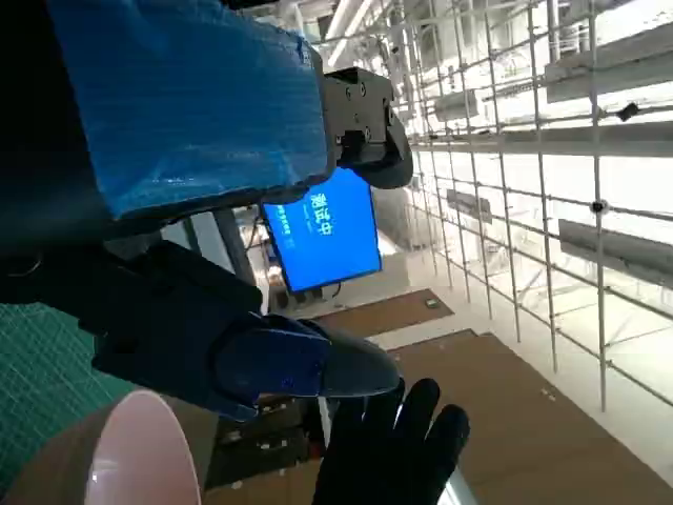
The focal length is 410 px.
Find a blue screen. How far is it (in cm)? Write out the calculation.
Pixel: (321, 234)
Edge pixels: (272, 243), (373, 215)
Span in pixels = sqrt((373 - 272)^2 + (243 - 215)^2) = 105 px
True span: about 34.0 cm
Depth = focal length * true span / span in pixels = 410 * 34.0 / 105 = 132.8 cm
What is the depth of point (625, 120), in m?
2.328
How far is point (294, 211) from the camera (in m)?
1.279
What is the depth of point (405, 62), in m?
4.867
